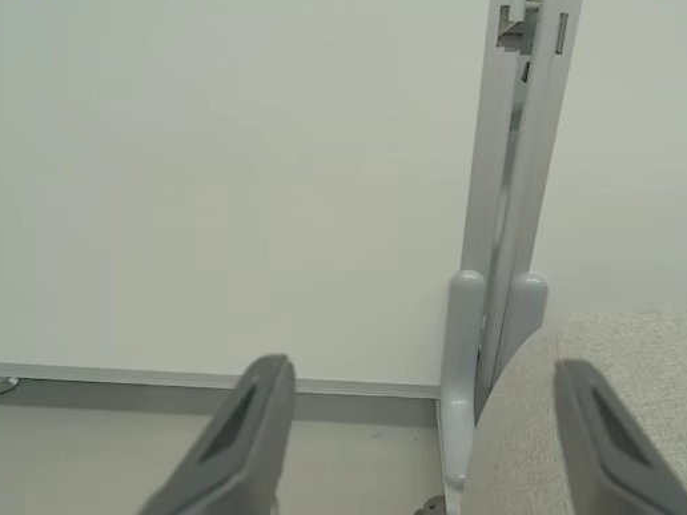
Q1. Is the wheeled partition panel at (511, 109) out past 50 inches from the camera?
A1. No.

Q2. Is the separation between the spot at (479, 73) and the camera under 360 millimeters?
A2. No.

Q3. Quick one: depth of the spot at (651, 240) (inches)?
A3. 26.5 inches.

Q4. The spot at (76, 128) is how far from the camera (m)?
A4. 0.680 meters.

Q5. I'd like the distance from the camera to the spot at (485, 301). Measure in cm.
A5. 71.3 centimeters.

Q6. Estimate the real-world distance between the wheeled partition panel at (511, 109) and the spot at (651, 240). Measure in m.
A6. 0.207 meters.

